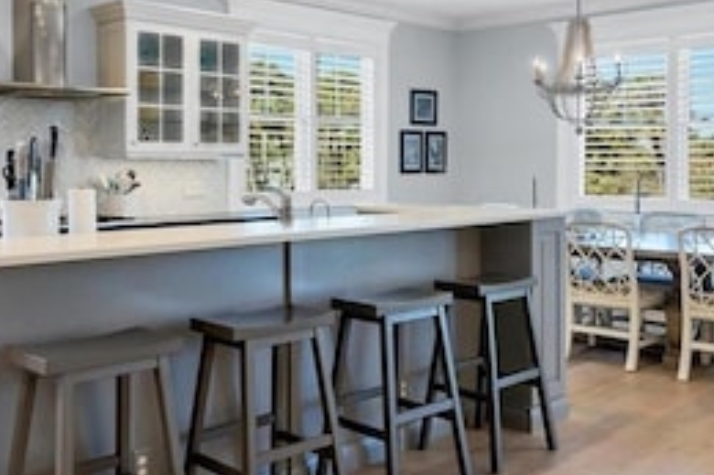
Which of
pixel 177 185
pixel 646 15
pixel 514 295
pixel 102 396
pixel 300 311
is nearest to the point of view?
pixel 102 396

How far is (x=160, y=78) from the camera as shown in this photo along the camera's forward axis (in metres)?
5.64

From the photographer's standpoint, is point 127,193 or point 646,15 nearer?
point 127,193

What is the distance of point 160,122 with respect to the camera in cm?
568

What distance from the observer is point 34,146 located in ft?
14.2

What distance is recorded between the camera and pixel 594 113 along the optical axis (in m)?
8.04

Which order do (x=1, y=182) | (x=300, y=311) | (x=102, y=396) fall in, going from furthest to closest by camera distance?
(x=1, y=182) > (x=300, y=311) > (x=102, y=396)

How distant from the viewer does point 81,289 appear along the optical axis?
8.91ft

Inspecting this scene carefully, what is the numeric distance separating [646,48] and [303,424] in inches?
216

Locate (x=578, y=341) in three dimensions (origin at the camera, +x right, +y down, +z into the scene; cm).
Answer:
(149, 70, 651)

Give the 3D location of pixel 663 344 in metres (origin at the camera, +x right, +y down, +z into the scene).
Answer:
(1.94, 0.67, 6.18)

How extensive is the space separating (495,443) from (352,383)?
24.0 inches

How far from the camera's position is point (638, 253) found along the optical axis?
572 cm

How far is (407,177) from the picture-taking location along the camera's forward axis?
8449mm

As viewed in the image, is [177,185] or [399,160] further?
[399,160]

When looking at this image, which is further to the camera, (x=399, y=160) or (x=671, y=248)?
(x=399, y=160)

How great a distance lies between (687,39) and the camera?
24.6 ft

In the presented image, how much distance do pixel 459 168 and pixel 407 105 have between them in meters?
0.98

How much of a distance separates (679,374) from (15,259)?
4309mm

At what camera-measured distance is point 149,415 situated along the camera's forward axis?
2991 mm

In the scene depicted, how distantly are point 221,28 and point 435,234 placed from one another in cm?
265

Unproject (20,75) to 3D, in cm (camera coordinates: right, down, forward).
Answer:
(-201, -97, 498)

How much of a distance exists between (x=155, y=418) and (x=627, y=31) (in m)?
6.07
